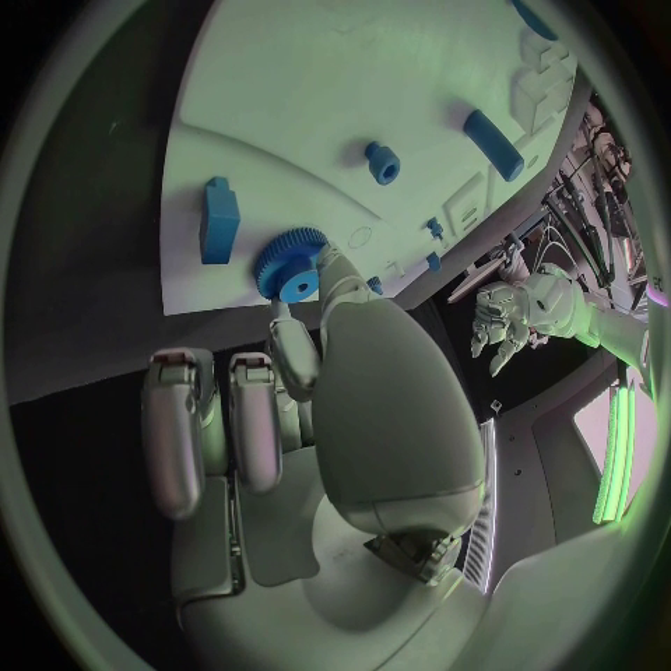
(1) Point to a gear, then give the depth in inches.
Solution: (290, 267), 4.7 inches
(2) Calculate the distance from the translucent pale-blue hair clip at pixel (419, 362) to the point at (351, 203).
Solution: I don't see a translucent pale-blue hair clip.
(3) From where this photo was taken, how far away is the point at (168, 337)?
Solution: The depth is 5.4 inches.
